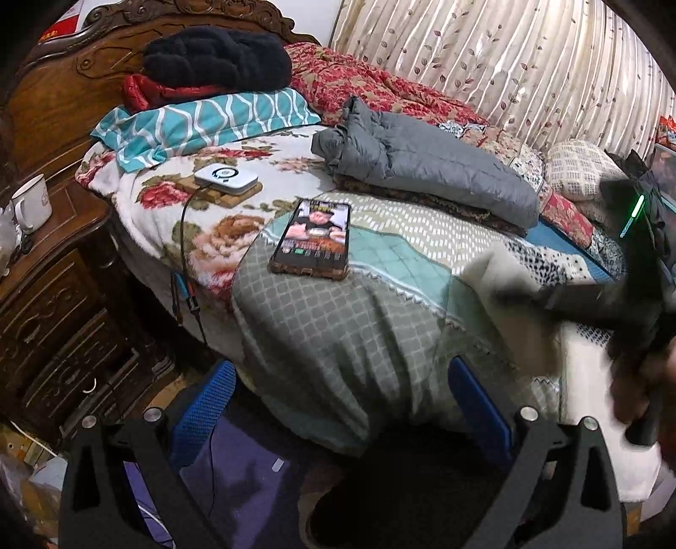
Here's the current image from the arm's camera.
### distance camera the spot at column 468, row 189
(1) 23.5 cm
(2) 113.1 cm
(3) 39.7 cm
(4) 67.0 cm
3

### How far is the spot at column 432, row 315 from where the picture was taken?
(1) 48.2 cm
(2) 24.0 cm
2

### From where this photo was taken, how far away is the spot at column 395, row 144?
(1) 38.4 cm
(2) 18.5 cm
1

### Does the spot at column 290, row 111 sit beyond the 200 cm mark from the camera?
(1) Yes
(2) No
2

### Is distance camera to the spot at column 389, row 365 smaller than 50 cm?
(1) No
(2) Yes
2

